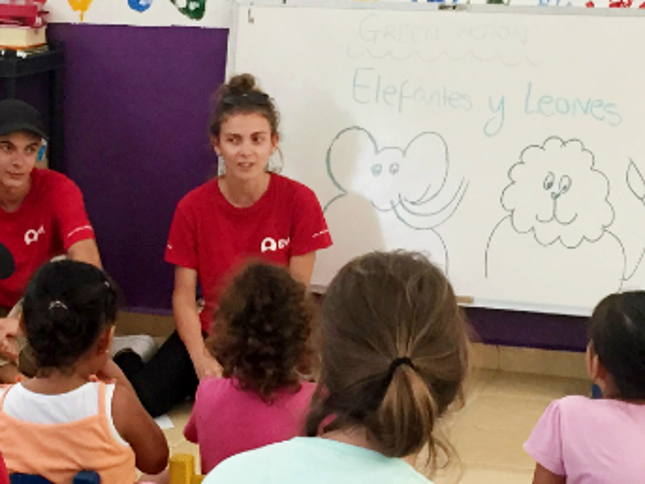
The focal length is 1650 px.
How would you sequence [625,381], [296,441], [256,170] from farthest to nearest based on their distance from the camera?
[256,170] > [625,381] > [296,441]

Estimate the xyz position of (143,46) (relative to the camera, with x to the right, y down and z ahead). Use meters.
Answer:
(-0.56, -0.61, 5.22)

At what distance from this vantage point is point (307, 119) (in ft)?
16.6

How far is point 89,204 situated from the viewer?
17.6ft

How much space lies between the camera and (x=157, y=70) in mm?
5221

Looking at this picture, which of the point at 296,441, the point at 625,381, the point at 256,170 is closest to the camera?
the point at 296,441

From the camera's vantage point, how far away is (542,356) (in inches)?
199

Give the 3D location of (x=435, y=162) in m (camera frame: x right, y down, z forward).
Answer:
(0.34, -0.24, 4.95)

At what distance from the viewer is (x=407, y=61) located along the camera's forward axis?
16.2 ft

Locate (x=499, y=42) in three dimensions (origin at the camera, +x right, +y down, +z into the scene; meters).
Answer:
(0.52, -0.58, 4.84)

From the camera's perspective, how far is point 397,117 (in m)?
4.96

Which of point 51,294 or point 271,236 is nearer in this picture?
point 51,294

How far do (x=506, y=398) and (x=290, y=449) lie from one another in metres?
3.31

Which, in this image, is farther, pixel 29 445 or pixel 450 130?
pixel 450 130

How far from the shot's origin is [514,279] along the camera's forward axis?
4945mm

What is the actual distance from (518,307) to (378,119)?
705 mm

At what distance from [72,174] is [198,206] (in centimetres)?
94

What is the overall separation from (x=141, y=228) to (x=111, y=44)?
0.59 m

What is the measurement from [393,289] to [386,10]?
3396 millimetres

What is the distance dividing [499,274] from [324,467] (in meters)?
3.44

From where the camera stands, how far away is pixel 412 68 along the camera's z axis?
4928 mm

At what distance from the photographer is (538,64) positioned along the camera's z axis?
4814 millimetres

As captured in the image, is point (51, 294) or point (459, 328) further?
point (51, 294)
